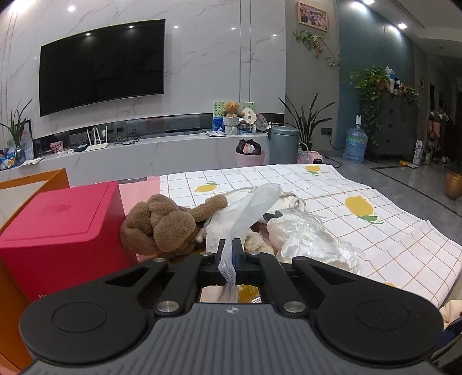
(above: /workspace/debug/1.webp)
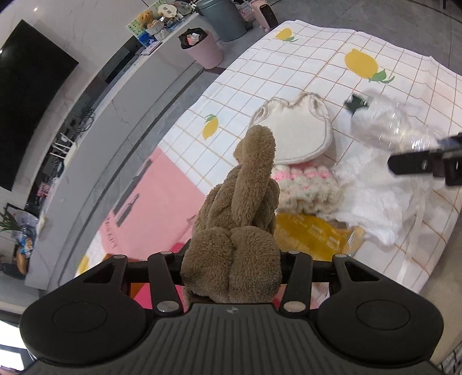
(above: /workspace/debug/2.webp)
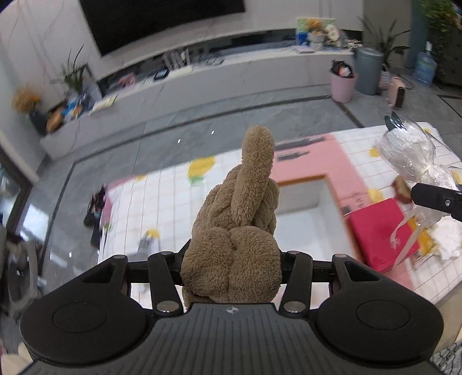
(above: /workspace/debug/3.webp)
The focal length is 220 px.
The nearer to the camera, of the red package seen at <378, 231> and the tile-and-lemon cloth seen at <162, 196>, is the red package.
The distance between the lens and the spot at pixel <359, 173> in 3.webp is 49 centimetres.
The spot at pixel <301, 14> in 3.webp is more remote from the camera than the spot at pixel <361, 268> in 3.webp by 117 centimetres.
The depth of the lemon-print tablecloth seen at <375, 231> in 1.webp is 34 centimetres.
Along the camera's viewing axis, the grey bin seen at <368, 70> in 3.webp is 126 centimetres out.
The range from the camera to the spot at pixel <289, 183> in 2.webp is 23 centimetres.
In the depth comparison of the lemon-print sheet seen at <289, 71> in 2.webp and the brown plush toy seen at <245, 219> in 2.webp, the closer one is the brown plush toy.
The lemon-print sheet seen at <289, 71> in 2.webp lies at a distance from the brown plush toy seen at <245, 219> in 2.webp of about 38 centimetres.
